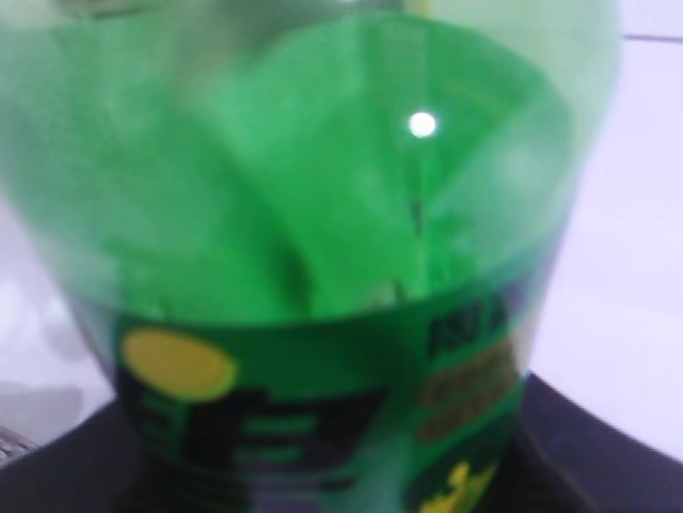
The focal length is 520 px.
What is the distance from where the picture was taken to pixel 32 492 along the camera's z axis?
2.29 inches

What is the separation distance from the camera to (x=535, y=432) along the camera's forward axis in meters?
0.07

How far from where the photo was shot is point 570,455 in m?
0.07

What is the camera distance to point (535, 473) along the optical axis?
6.4cm

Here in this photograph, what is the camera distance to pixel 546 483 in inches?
2.38

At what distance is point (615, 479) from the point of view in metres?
0.06

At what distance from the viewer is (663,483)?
0.06 meters

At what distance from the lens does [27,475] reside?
62 millimetres

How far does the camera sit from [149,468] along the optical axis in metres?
0.07
